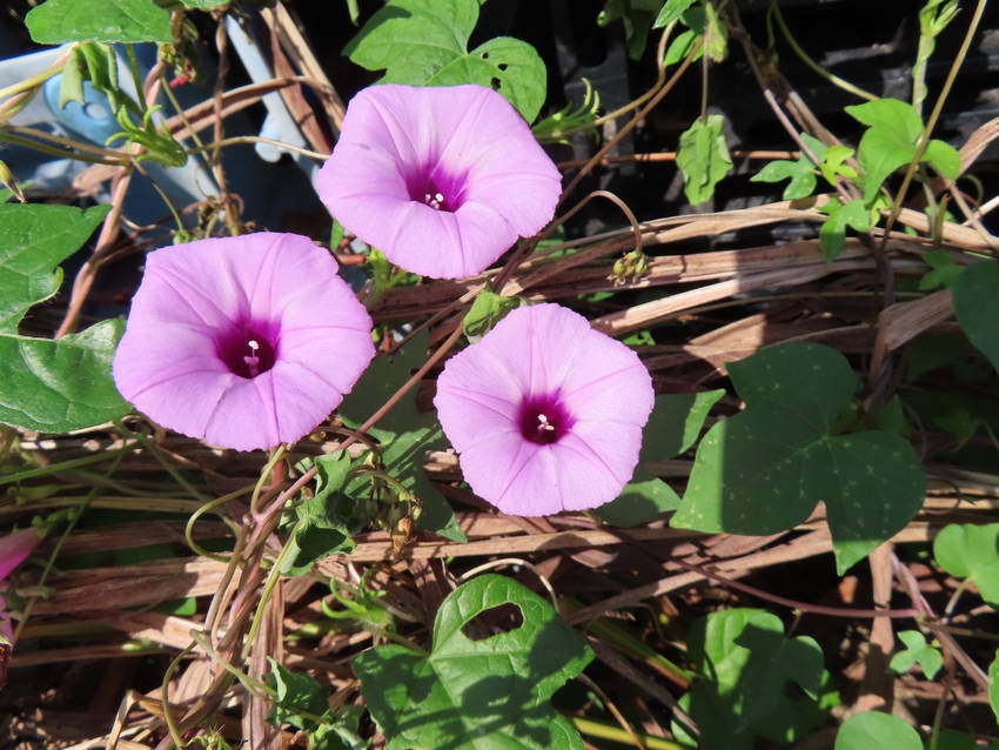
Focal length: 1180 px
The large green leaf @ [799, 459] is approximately 3.8 centimetres in width.
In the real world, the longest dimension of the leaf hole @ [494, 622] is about 1.2 centimetres.
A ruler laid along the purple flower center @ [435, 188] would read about 1.0 centimetres.
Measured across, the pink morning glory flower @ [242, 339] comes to 3.8 centimetres.
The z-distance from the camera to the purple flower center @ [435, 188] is 20.3 centimetres.
